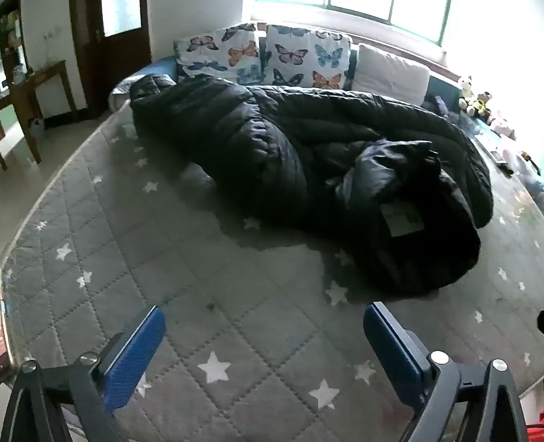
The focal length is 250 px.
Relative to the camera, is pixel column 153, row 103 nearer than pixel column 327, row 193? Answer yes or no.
No
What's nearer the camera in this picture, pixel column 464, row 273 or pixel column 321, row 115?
Pixel column 464, row 273
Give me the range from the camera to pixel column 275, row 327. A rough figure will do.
0.22 m
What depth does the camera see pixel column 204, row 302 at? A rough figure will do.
0.23 m
